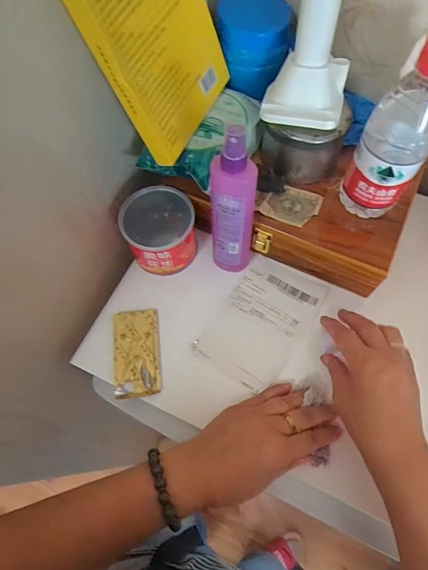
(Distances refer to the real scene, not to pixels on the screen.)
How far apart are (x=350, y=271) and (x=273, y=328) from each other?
10.8 centimetres

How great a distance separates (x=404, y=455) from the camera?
0.285 metres

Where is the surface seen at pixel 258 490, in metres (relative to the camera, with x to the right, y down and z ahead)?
(0.040, 0.185, 0.321)

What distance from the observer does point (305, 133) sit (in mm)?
369

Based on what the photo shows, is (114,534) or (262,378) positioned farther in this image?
(262,378)

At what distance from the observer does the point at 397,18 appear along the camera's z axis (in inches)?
14.60

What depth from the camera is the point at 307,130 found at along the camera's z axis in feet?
1.204

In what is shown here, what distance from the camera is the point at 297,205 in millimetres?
407

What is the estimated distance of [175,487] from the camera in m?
0.309

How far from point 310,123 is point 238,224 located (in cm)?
12.8

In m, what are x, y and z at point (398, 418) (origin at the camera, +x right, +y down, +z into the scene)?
(0.154, 0.112, 0.297)

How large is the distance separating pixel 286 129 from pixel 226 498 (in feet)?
1.183

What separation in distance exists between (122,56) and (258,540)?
130.2 centimetres

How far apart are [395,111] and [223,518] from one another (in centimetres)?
132.7

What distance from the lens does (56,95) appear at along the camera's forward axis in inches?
13.90

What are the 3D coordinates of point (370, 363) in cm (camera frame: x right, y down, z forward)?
(13.9, 7.0, 31.6)

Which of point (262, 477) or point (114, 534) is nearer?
point (114, 534)

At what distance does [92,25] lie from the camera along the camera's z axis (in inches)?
10.15

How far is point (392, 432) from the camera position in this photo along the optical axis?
293 millimetres

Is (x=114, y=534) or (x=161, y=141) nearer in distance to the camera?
(x=114, y=534)

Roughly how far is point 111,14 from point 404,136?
0.257 metres

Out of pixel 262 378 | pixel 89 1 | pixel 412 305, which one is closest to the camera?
pixel 89 1

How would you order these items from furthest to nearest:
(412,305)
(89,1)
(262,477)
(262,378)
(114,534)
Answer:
(412,305), (262,378), (262,477), (114,534), (89,1)
